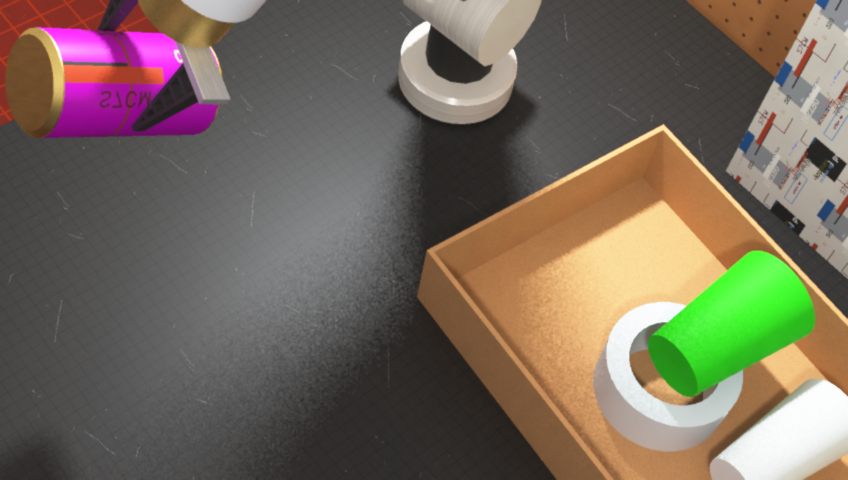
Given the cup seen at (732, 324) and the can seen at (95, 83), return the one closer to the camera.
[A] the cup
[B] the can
B
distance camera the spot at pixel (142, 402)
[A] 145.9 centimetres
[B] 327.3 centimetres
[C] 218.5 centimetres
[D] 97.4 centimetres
D
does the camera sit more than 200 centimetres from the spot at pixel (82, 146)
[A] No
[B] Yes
A
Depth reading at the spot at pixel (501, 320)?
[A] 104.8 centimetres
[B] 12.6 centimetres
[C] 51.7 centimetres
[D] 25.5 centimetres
A
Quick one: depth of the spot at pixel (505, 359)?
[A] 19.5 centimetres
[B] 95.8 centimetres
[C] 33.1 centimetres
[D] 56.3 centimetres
B
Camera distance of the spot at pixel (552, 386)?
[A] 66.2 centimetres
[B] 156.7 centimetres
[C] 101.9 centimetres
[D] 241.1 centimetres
C
